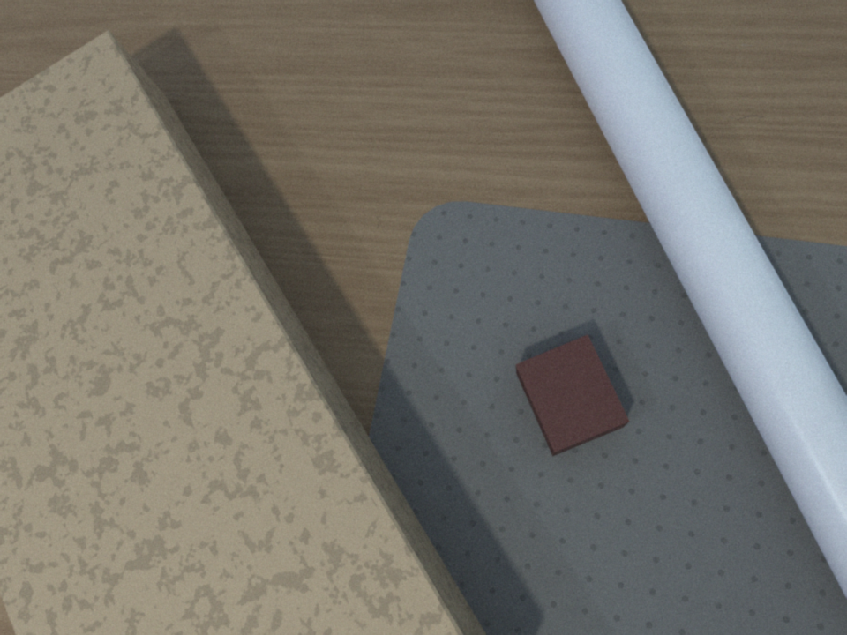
the spot at pixel (237,37) or the block at pixel (571,395) nearer camera: block at pixel (571,395)
depth at the spot at pixel (670,202) (inches): 9
camera range to the spot at pixel (64,432) (inches): 8
distance camera to the spot at pixel (270,565) (inches): 7
camera range to the spot at pixel (138,599) (inches): 8
